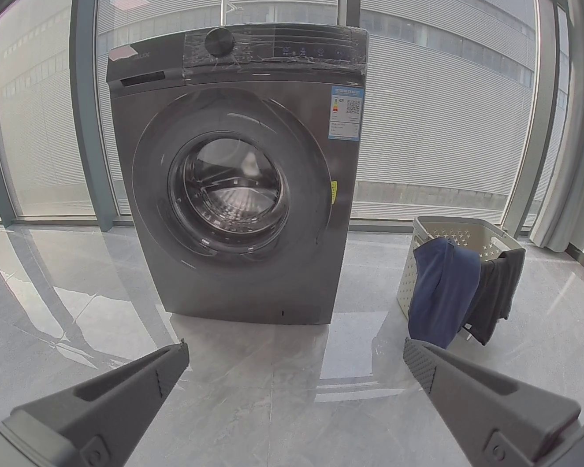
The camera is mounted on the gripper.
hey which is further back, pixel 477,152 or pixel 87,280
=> It's pixel 477,152.
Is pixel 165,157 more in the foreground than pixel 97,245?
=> Yes.
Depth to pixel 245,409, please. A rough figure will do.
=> That's 507 mm.
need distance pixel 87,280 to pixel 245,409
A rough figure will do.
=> That's roughly 965 mm.
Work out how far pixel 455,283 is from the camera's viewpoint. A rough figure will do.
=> Estimated at 532 mm.
